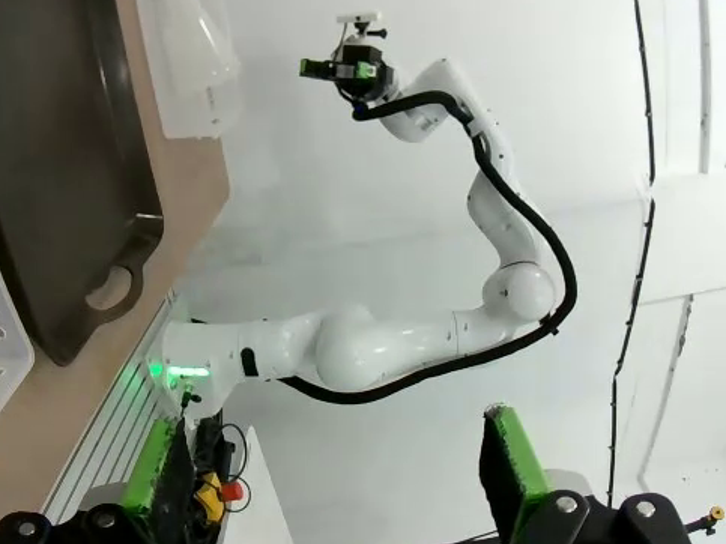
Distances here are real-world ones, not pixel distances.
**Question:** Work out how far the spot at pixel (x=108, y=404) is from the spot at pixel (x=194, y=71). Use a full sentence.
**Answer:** The 3D distance between the spot at pixel (x=108, y=404) and the spot at pixel (x=194, y=71) comes to 1.7 feet.

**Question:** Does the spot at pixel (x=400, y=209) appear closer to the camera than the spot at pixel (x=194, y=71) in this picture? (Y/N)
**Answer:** N

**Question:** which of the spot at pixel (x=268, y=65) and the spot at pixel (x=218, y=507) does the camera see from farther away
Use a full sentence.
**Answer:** Comparing the spot at pixel (x=218, y=507) and the spot at pixel (x=268, y=65), the more distant object is the spot at pixel (x=268, y=65).

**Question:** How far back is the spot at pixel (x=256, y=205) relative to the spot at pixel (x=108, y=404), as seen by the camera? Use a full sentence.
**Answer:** Subtracting the depth of the spot at pixel (x=108, y=404) from that of the spot at pixel (x=256, y=205) gives 3.1 feet.

